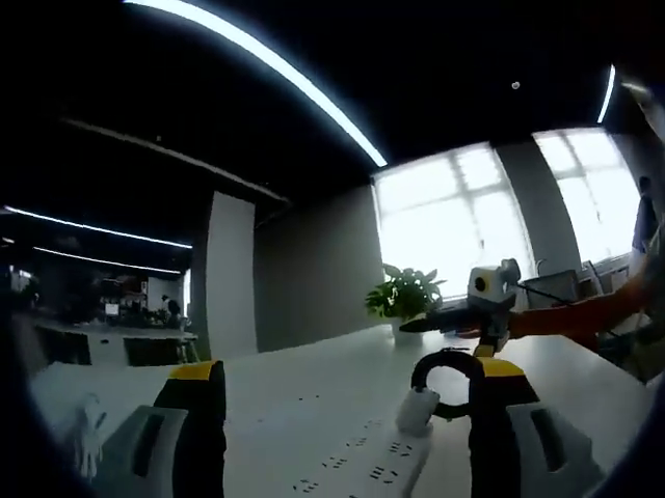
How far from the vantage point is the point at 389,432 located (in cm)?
20.7

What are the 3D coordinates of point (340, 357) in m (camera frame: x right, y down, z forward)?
(-0.010, 0.361, 0.775)

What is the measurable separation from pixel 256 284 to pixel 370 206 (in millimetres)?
2316

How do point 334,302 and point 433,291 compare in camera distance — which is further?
point 334,302

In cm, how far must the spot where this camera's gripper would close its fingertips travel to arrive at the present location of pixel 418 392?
15.4

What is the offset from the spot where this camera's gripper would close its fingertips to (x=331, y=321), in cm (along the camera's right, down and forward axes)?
(-13.4, 70.1, 258.5)

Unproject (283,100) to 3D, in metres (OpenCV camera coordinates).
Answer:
(-0.560, -1.518, 1.598)

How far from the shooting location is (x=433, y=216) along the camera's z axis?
2310 mm

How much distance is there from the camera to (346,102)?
5.713 feet

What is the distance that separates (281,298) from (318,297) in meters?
0.712

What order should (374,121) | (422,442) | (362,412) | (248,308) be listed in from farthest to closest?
(248,308)
(374,121)
(362,412)
(422,442)

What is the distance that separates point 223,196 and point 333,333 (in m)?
2.320

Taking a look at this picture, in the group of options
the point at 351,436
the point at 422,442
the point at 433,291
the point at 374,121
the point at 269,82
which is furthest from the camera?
the point at 374,121

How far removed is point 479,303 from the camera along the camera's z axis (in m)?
0.289

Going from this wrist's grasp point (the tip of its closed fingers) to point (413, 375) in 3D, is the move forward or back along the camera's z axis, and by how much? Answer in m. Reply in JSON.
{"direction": "forward", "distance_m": 0.097}

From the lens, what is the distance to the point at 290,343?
300.9 cm

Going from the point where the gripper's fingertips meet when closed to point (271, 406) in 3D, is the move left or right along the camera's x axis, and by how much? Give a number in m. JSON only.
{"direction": "left", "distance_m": 0.135}

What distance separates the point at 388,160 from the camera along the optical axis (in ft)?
7.680

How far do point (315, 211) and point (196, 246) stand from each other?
5.824 feet

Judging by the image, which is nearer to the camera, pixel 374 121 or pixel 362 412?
pixel 362 412

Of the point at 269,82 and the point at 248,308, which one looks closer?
the point at 269,82

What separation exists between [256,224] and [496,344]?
12.381 feet

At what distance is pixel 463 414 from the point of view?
18.0 cm

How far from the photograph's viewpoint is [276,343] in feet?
10.318

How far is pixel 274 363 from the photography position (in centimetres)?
71.3

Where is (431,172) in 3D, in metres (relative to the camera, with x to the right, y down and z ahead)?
(1.086, -1.088, 2.378)

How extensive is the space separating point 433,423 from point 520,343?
46.3cm
